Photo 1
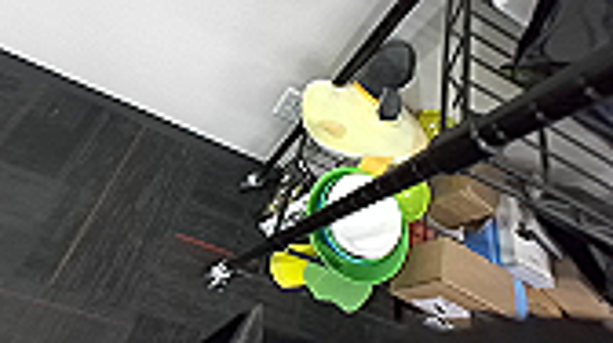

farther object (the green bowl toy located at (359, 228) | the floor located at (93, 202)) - the floor
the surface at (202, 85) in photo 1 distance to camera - 84.3 cm
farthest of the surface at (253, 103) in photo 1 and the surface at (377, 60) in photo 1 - the surface at (253, 103) in photo 1
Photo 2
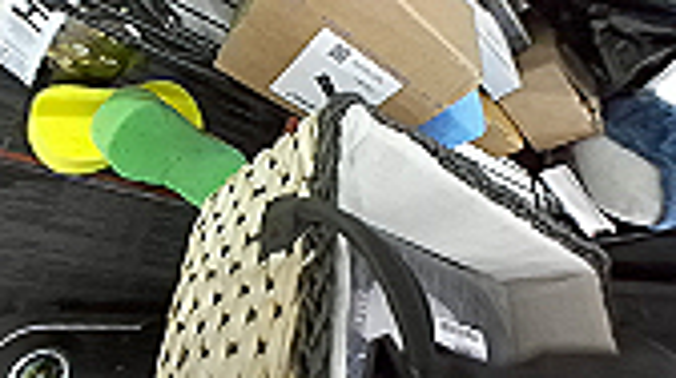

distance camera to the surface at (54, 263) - 63.6 cm
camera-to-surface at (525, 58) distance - 39.7 cm
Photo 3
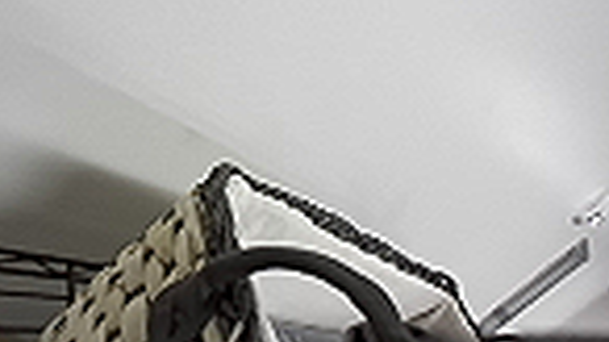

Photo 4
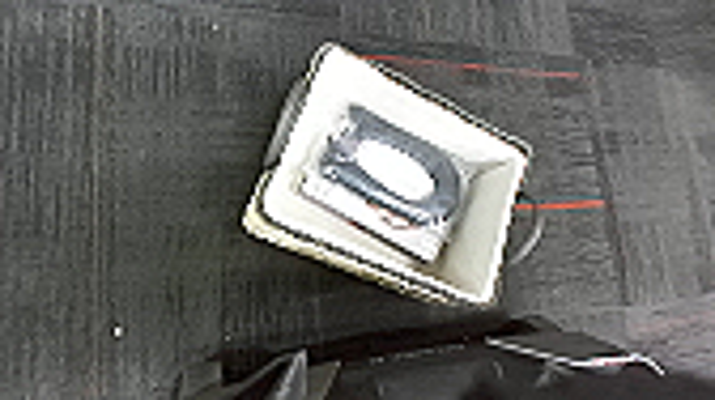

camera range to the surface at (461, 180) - 70.2 cm
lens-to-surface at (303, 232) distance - 50.3 cm
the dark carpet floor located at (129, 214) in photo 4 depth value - 58.9 cm
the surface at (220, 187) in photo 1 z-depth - 115.0 cm
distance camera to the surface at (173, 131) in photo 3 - 36.0 cm
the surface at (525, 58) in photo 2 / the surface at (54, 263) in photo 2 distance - 79.3 cm
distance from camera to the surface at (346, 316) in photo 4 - 67.5 cm
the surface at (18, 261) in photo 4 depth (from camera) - 53.6 cm
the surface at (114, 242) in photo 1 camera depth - 96.7 cm
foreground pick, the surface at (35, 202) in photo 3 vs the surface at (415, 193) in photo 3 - the surface at (35, 202) in photo 3
